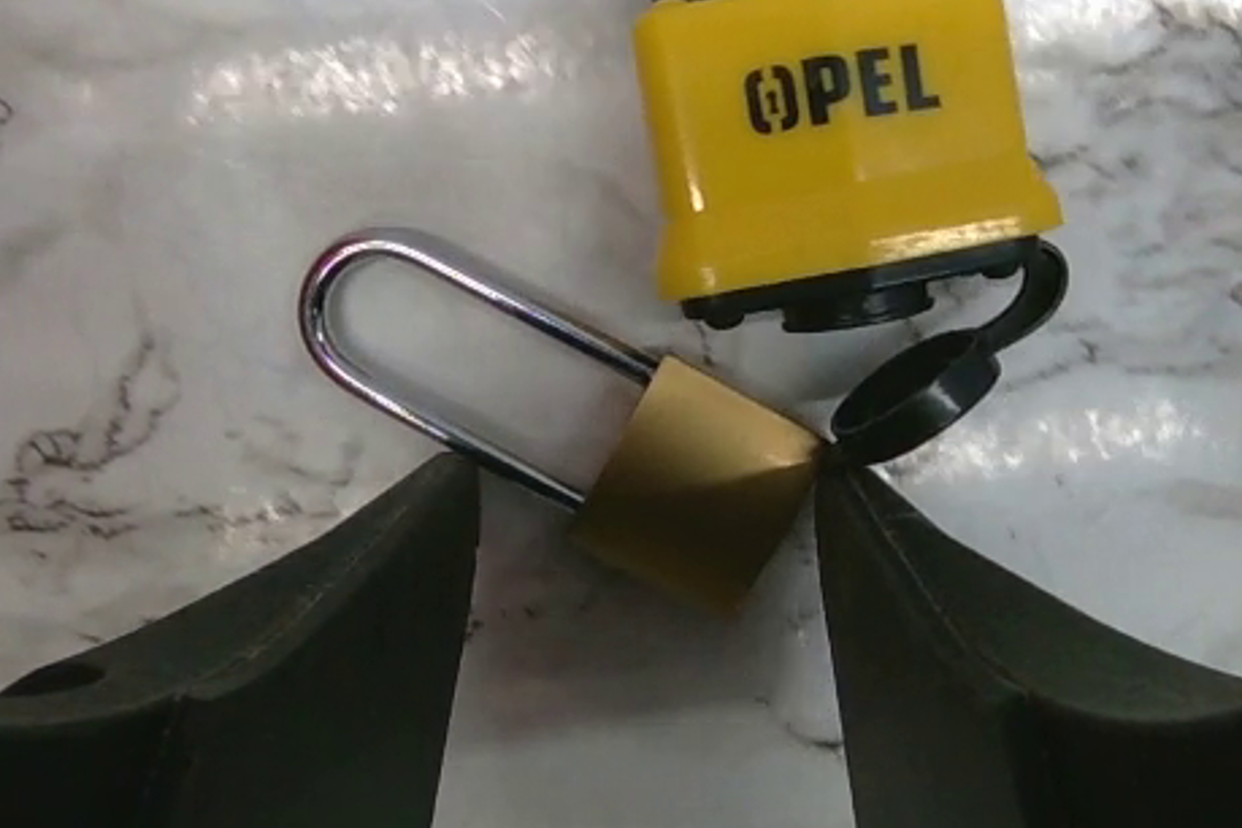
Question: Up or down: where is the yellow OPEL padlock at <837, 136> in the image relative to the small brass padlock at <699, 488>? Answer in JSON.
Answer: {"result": "up"}

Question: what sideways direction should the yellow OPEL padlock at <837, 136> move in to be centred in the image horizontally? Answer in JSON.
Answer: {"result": "left"}

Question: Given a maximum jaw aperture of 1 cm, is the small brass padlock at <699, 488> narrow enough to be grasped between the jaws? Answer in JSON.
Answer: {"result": false}

